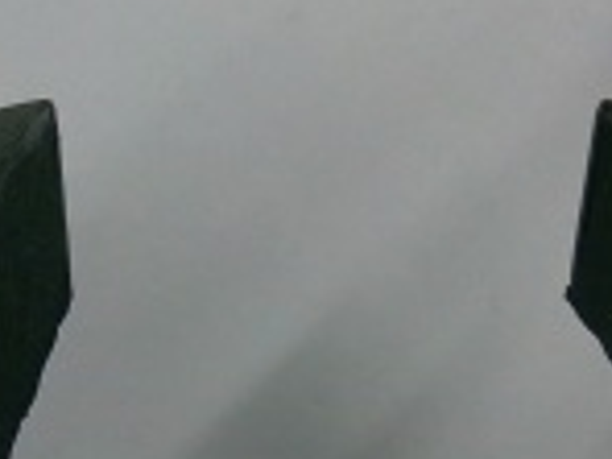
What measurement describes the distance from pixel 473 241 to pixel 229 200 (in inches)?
1.65

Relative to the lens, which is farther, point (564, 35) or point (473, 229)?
point (564, 35)

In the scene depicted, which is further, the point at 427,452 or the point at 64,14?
the point at 64,14

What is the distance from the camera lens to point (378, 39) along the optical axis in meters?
0.172

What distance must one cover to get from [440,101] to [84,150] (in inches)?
2.56

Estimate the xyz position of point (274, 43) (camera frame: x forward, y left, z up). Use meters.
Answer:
(0.171, 0.006, 0.036)

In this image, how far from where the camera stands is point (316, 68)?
16.8cm

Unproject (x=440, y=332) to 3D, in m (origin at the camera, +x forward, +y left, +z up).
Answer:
(0.144, -0.021, -0.016)

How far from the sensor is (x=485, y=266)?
5.91 inches

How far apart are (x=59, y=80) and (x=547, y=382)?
10.0cm

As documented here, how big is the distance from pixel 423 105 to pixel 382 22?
21 millimetres

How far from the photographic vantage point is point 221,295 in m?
0.145

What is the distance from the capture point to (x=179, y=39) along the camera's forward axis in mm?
170

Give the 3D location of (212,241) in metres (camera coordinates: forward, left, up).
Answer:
(0.150, 0.016, -0.002)

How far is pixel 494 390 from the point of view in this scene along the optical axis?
0.459 ft

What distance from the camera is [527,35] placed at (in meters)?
0.174

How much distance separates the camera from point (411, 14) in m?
0.176

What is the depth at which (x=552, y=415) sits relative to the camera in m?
0.138

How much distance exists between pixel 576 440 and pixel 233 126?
77mm

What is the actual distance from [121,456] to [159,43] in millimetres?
79

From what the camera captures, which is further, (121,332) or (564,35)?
(564,35)
